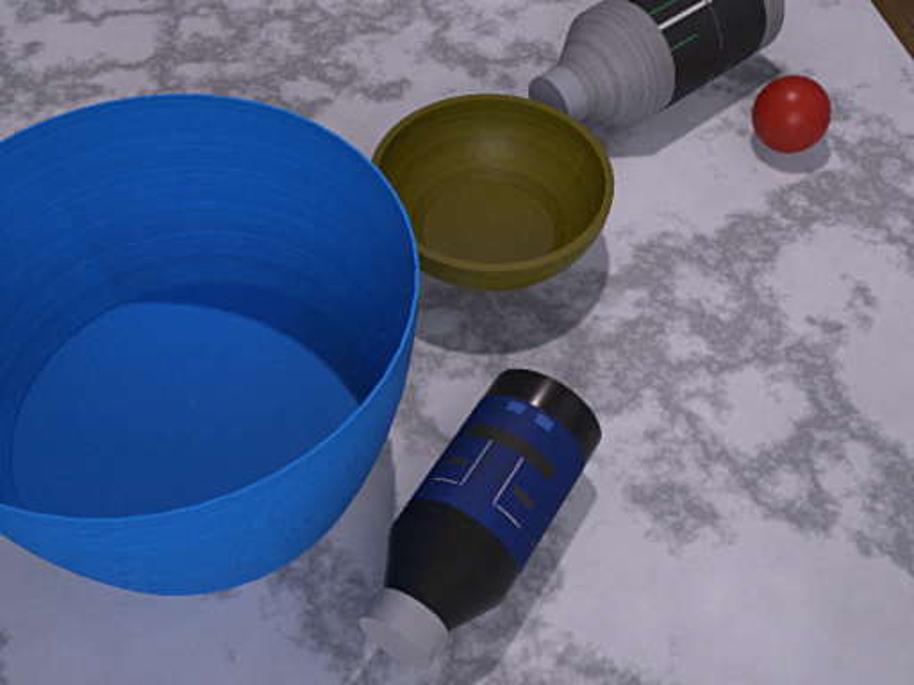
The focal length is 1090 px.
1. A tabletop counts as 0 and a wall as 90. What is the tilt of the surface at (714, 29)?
54°
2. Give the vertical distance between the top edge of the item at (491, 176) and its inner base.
1.4 in
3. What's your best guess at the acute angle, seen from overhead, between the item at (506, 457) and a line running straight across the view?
59°
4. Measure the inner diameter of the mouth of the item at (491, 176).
4.2 in
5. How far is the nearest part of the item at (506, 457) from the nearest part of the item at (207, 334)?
0.7 in
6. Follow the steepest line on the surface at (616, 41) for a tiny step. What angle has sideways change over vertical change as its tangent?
52°
